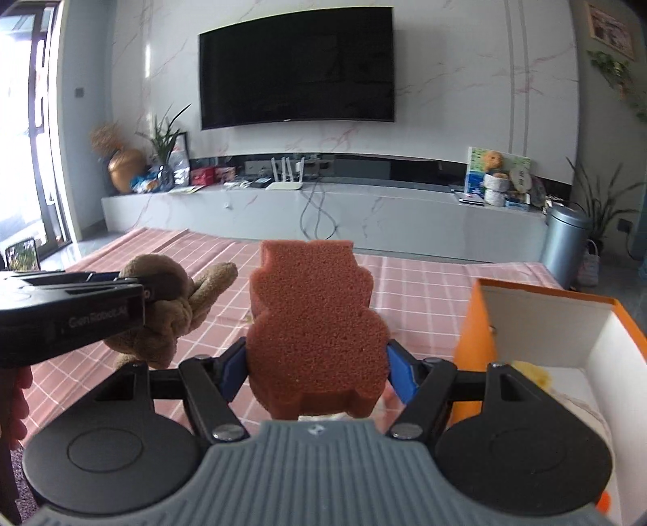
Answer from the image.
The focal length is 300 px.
Can the camera see the bear-shaped red-brown sponge right now? Reply YES or NO. -> YES
Could you estimate how far the point at <227, 208> is from the camera? Reply in plain English. -> The photo places the point at <227, 208> at a depth of 1.74 m.
The point at <270, 142> nearer to the lens than the point at <468, 99>? Reply YES or NO. -> NO
